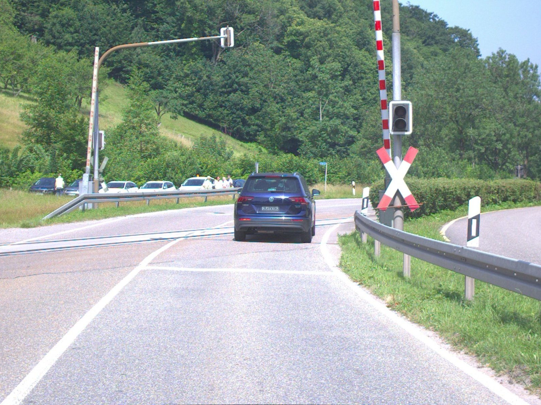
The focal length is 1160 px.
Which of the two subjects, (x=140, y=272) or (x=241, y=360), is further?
(x=140, y=272)

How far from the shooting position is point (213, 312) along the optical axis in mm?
13179

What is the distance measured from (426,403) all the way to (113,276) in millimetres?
10122

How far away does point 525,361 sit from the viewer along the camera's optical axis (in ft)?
29.7

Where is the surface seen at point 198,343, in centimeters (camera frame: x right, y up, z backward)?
(-66, -129, -1061)

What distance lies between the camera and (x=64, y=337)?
10.8m

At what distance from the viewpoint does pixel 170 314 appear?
1279cm

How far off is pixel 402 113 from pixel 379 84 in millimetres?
1712

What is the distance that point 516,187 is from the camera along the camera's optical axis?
43.9 meters

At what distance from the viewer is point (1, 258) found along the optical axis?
812 inches

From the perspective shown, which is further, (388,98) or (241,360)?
(388,98)

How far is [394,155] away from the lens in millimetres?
22419

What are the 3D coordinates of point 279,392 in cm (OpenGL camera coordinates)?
(7, -136, -837)

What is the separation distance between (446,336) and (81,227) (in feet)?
69.1

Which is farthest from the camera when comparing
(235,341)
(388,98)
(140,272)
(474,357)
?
(388,98)

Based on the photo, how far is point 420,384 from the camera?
8.86 meters

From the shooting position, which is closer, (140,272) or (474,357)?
(474,357)

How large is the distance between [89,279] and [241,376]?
26.8ft

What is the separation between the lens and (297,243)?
1048 inches

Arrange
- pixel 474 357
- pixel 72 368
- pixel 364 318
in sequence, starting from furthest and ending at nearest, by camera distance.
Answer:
pixel 364 318 > pixel 474 357 > pixel 72 368

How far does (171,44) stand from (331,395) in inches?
1249

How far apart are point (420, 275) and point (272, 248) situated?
26.1 feet

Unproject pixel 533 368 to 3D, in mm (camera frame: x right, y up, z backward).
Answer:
(2014, -1263, -8936)
